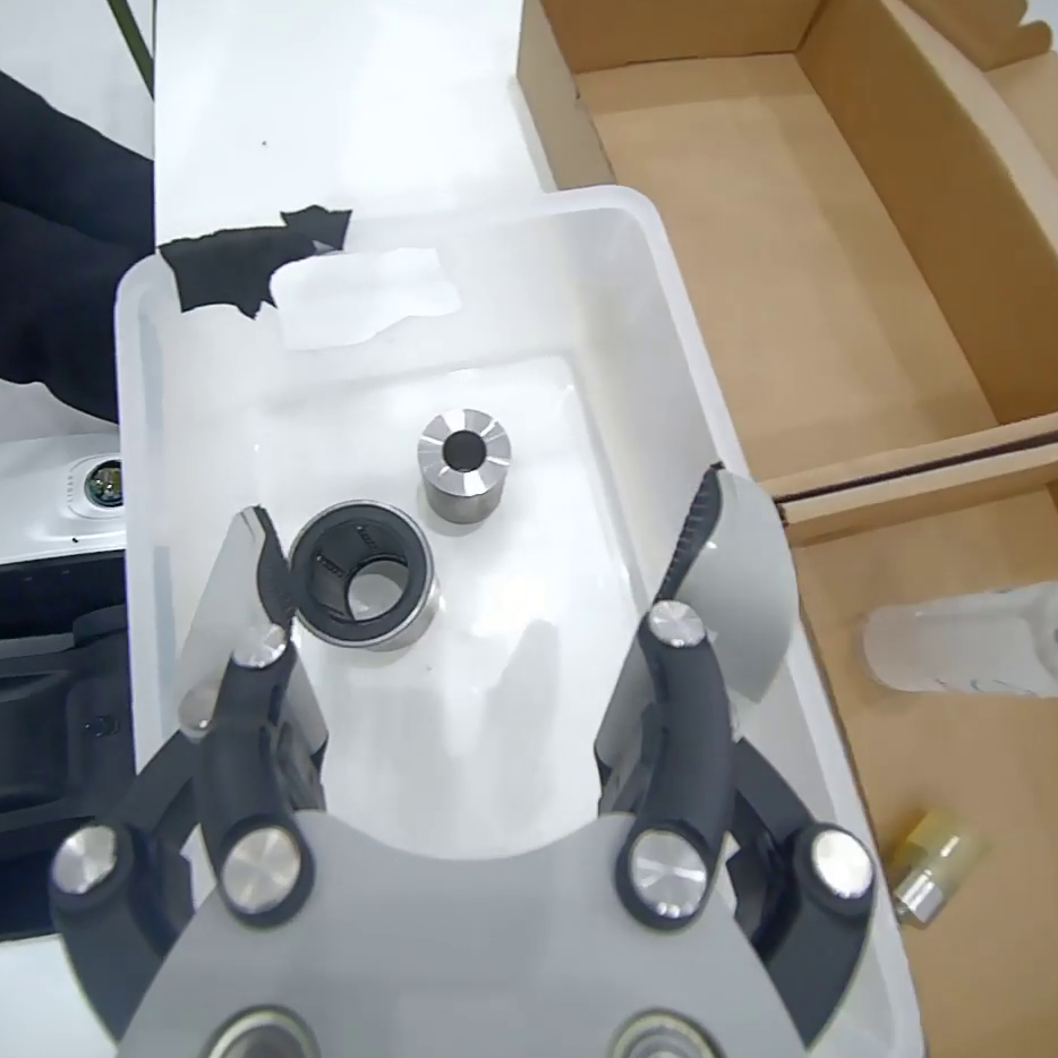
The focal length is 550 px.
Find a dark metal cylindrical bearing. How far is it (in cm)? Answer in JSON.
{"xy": [353, 560], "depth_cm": 22.3}
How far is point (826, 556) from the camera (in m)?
0.26
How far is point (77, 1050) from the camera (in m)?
0.37
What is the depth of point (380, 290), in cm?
21.8
